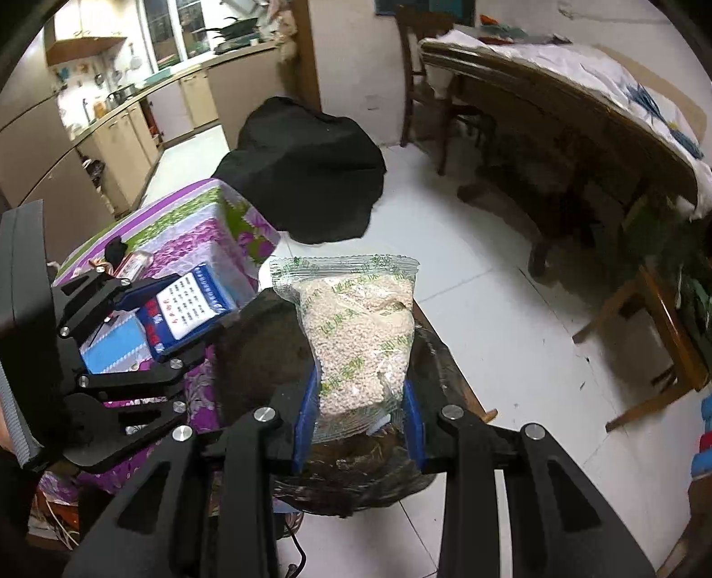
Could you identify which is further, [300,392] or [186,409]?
[186,409]

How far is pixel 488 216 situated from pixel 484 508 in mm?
1258

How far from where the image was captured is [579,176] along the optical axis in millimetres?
727

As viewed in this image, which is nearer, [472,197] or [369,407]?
[369,407]

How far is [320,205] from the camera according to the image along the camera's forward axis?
108.2 cm

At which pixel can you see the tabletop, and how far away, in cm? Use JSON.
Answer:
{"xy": [190, 232], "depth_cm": 39.3}

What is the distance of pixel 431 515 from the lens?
49.3 centimetres

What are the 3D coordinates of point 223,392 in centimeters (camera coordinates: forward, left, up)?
(24.3, 13.4, -10.4)

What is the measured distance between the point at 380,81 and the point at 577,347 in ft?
5.162

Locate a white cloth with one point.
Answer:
(596,73)

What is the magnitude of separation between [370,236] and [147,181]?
6.797 feet

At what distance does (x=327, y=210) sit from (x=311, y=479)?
1022 mm

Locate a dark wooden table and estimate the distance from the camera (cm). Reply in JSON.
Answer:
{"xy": [559, 114], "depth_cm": 33.3}

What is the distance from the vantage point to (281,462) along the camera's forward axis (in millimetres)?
63

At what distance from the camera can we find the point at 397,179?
131.8cm

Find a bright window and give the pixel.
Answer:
(175, 24)

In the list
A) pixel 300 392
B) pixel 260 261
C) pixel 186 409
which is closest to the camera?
pixel 300 392

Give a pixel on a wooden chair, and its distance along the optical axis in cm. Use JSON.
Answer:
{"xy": [408, 70], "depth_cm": 117.1}

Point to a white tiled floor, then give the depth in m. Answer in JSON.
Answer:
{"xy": [514, 322], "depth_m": 0.795}

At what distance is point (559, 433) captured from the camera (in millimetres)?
559

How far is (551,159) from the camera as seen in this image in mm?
759

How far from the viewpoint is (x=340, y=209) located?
3.626ft

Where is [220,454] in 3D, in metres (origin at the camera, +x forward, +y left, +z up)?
(0.061, 0.038, -0.046)
